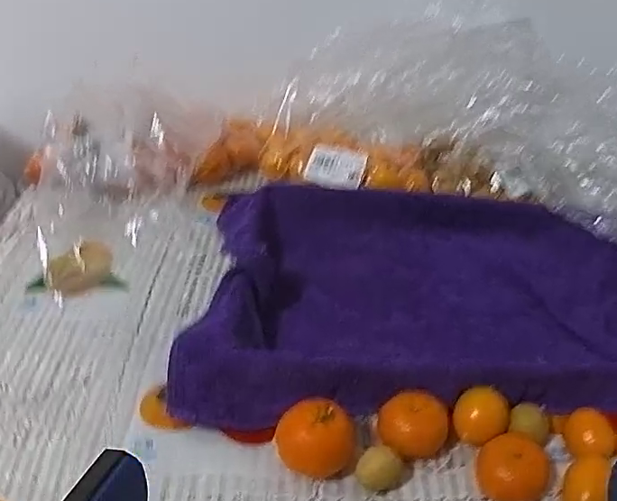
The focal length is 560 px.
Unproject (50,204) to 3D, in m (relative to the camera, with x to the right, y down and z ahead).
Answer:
(-0.213, -0.040, 0.420)

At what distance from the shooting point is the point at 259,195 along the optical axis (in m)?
0.458

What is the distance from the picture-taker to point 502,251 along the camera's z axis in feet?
1.520

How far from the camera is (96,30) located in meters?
0.578

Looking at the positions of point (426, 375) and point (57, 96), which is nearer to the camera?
point (426, 375)

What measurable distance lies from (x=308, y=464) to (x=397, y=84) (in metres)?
0.410

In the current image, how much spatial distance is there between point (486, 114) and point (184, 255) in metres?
0.324

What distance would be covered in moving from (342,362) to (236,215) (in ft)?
0.635

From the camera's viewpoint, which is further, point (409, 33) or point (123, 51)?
point (123, 51)

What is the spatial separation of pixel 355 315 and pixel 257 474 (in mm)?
142

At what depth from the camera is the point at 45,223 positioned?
0.410 meters

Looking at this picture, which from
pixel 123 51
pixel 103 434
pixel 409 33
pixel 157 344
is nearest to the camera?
pixel 103 434

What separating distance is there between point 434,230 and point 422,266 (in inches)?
1.99

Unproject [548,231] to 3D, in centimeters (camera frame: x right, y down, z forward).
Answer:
(21.5, -2.0, 46.6)

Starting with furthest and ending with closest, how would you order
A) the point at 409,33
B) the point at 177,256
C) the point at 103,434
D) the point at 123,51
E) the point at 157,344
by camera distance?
1. the point at 123,51
2. the point at 409,33
3. the point at 177,256
4. the point at 157,344
5. the point at 103,434

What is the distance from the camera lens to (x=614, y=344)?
0.363 metres

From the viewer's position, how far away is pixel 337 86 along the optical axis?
55.3cm

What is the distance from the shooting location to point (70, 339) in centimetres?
36.1

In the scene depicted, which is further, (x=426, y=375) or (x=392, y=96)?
(x=392, y=96)

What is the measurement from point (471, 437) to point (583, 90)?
1.183ft

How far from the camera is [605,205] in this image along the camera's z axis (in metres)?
0.463

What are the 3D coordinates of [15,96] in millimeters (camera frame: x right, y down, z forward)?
(-377, -200, 620)

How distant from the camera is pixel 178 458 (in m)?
0.287
